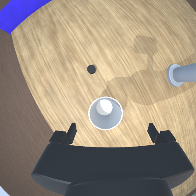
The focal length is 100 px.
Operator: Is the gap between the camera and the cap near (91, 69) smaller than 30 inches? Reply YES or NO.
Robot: YES
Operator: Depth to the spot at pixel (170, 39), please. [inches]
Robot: 12.3 inches
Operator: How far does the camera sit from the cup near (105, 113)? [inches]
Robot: 13.4 inches
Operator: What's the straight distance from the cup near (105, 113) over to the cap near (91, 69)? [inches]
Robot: 5.9 inches
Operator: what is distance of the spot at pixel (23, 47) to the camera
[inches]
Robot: 13.1 inches
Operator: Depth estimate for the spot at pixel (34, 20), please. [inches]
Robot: 12.6 inches
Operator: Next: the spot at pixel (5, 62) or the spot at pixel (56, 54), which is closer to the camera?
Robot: the spot at pixel (56, 54)
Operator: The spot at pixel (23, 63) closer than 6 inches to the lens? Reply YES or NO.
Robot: NO
